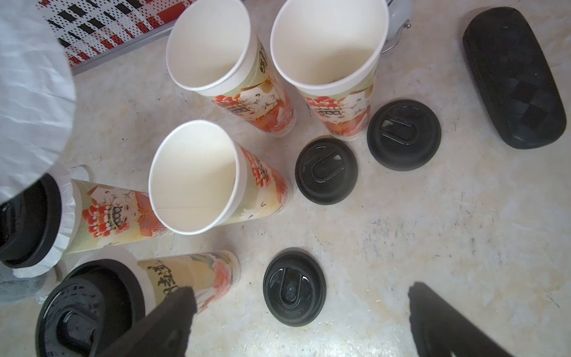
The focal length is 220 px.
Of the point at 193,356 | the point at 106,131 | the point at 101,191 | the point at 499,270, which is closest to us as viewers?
the point at 499,270

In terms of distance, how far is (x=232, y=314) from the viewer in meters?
0.342

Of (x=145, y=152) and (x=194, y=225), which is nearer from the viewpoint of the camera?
(x=194, y=225)

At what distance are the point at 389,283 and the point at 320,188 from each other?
0.142 metres

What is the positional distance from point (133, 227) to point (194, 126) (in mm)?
200

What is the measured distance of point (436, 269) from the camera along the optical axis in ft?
0.851

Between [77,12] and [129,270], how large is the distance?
22.44 inches

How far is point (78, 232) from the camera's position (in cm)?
25.3

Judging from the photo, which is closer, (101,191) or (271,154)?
(101,191)

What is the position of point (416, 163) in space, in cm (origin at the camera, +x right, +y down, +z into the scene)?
(16.4, -1.8, 27.0)

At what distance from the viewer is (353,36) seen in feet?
0.678

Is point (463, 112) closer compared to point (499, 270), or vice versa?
point (499, 270)

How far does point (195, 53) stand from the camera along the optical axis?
9.50 inches

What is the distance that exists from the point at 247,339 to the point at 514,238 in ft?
1.180

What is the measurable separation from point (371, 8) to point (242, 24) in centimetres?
12.0

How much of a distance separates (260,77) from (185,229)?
147 mm

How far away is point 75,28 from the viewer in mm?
521

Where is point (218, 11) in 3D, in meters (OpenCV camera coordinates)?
(-0.064, -0.149, 0.218)

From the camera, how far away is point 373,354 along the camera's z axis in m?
0.270

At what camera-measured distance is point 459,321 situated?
0.069m

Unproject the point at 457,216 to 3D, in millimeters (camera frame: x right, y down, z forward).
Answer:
(208, 43, 259)

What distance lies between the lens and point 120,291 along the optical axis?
7.34 inches

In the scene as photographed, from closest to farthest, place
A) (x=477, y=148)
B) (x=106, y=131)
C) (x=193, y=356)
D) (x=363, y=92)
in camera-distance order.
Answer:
(x=363, y=92) → (x=477, y=148) → (x=193, y=356) → (x=106, y=131)
